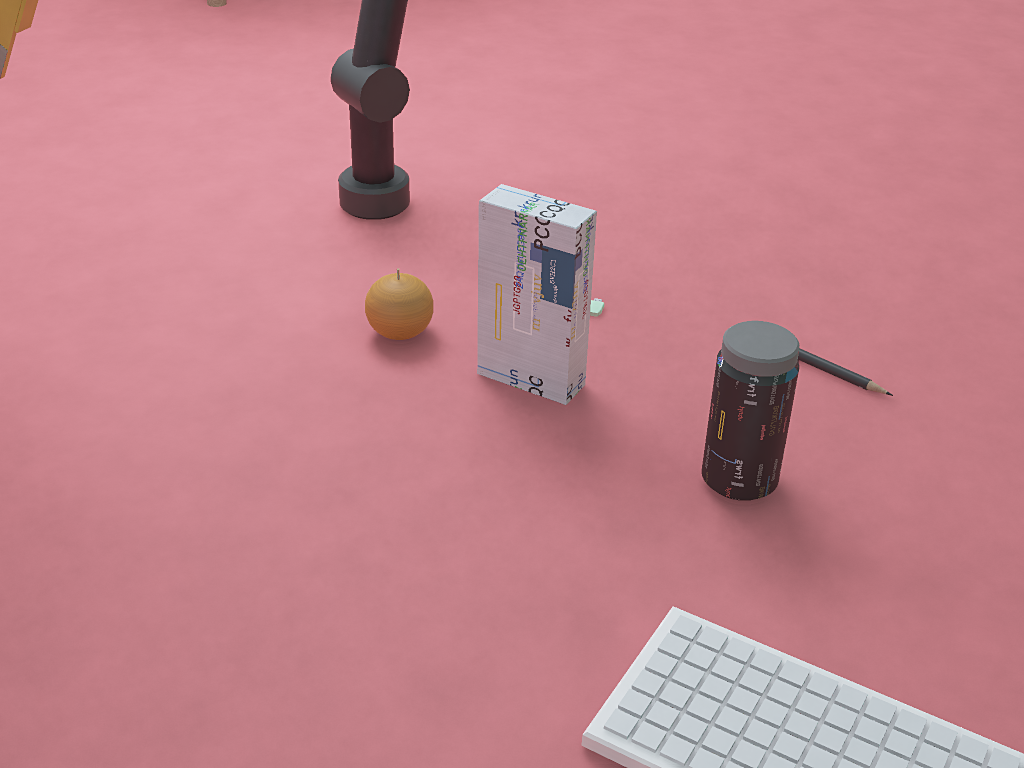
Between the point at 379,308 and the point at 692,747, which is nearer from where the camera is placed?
the point at 692,747

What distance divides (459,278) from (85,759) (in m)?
0.62

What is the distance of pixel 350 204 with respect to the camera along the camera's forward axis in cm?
135.1

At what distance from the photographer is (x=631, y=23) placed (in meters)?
1.86

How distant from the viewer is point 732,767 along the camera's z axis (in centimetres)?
77.1

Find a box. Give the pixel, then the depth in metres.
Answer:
(534, 291), 1.050 metres

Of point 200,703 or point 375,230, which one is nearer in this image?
point 200,703

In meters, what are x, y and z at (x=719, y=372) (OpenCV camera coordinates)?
(0.152, -0.008, 0.949)

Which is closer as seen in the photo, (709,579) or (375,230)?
(709,579)

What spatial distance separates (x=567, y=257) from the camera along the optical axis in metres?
1.02

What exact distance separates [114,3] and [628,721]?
1470 millimetres

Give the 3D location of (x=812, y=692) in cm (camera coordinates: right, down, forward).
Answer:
(19.0, 19.5, 82.2)

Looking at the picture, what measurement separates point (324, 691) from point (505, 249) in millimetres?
388

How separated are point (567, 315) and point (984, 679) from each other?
1.351 ft

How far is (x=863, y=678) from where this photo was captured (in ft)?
2.80

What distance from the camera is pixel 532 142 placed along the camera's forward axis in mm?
1522

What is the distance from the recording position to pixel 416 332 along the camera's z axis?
115.4cm

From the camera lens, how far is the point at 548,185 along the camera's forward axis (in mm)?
1432
